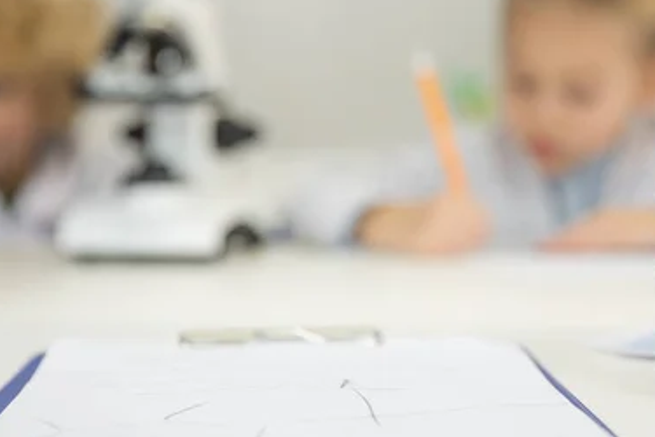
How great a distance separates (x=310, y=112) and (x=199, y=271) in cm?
84

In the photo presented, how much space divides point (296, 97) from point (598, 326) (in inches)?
49.5

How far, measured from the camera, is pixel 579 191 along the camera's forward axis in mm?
1736

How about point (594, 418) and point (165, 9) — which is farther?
point (165, 9)

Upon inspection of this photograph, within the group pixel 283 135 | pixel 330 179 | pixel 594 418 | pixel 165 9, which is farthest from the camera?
pixel 283 135

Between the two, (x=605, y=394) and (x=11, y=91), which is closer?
(x=605, y=394)

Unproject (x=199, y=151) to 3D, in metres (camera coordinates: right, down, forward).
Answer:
(-0.15, -0.08, 1.40)

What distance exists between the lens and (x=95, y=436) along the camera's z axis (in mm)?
507

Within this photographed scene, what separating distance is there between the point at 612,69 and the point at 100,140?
864mm

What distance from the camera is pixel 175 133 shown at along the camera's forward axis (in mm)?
1387

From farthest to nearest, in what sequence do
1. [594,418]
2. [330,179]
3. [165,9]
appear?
[330,179] > [165,9] > [594,418]

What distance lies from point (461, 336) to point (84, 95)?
0.72m

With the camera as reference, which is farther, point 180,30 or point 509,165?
point 509,165

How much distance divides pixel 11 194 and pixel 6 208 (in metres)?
0.02

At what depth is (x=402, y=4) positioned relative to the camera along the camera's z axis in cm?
201

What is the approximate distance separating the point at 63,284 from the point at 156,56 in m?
0.31

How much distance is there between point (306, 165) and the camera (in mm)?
2024

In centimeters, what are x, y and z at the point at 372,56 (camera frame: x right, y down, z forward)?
(8, -27, 202)

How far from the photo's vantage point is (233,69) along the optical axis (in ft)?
6.69

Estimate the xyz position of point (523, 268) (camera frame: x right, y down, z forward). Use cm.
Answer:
(19, 5, 120)

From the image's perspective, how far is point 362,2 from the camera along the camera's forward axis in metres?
2.02

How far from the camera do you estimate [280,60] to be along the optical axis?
2.03m

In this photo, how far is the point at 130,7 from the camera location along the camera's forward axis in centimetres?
134
